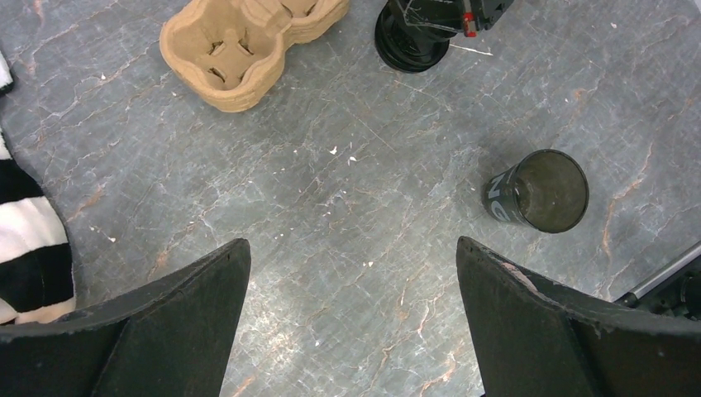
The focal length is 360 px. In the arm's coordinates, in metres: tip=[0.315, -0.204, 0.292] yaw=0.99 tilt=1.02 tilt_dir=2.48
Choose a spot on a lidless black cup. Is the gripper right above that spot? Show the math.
Lidless black cup: at (536, 194)
Spot straight below the gripper: (323, 246)
Offset right in the picture: about 0.260 m
Offset up in the picture: about 0.061 m
Picture right, in the arm's axes = (cos(yaw), sin(yaw)) = (cos(0.99), sin(0.99)) = (0.549, 0.836)
Picture up, in the arm's axes = (-sin(yaw), cos(yaw)) = (-0.836, 0.549)
Move = offset right * picture right + offset up * picture up = 0.260 * (0.549, 0.836) + 0.061 * (-0.836, 0.549) = (0.092, 0.251) m
Goal = tip + move = (0.315, -0.204) + (0.092, 0.251) = (0.407, 0.047) m
Distance to move = sqrt(0.092^2 + 0.251^2) = 0.267 m
Lined up (within 0.02 m)? 0.267 >= 0.02, so no
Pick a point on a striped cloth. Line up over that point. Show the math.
Striped cloth: at (37, 294)
Spot straight below the gripper: (323, 246)
Offset right in the picture: about -0.274 m
Offset up in the picture: about -0.045 m
Picture right, in the arm's axes = (cos(yaw), sin(yaw)) = (cos(0.99), sin(0.99)) = (0.549, 0.836)
Picture up, in the arm's axes = (-sin(yaw), cos(yaw)) = (-0.836, 0.549)
Move = offset right * picture right + offset up * picture up = -0.274 * (0.549, 0.836) + (-0.045) * (-0.836, 0.549) = (-0.113, -0.254) m
Goal = tip + move = (0.315, -0.204) + (-0.113, -0.254) = (0.202, -0.458) m
Distance to move = sqrt((-0.113)^2 + (-0.254)^2) = 0.278 m
Already lined up (within 0.02 m)? 0.278 >= 0.02, so no
